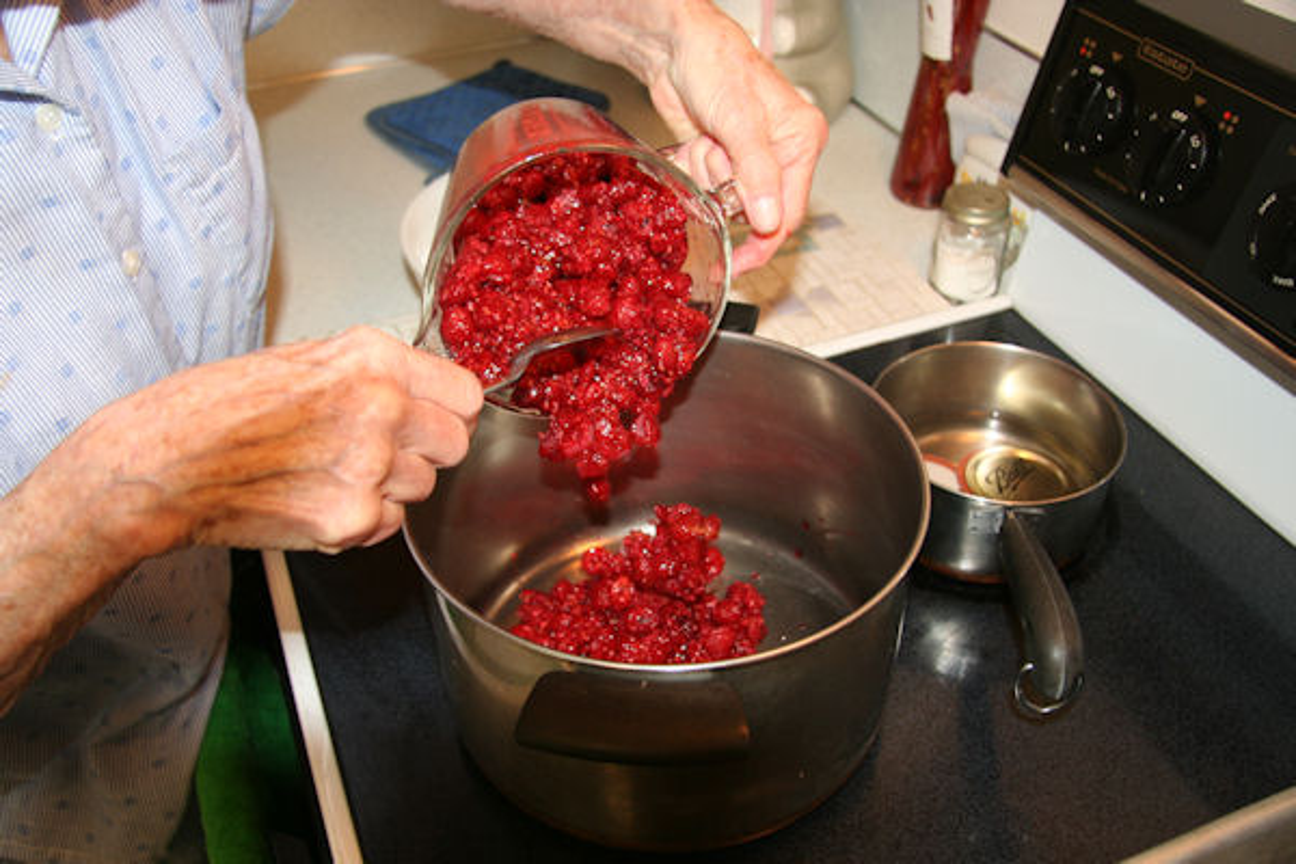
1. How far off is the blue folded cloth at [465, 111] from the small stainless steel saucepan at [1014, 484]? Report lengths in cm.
Roughly 53.1 cm in a straight line.
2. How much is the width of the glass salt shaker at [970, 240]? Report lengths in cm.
About 4.5 cm, judging by the image.
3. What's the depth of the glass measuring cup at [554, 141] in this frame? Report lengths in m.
Roughly 0.620 m from the viewpoint.
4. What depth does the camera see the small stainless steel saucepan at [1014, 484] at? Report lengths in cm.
Maybe 78.3 cm.
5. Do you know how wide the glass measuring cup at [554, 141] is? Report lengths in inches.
Around 5.6 in across.
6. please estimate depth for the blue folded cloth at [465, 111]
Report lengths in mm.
The depth is 1079 mm.
